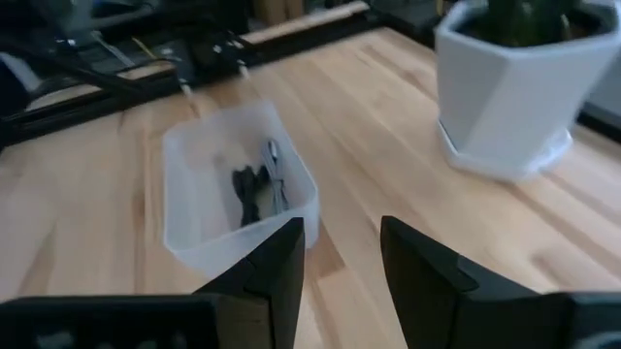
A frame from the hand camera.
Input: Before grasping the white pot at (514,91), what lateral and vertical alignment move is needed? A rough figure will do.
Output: Right by 147 millimetres, then up by 31 millimetres
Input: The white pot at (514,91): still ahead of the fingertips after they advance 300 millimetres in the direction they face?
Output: No
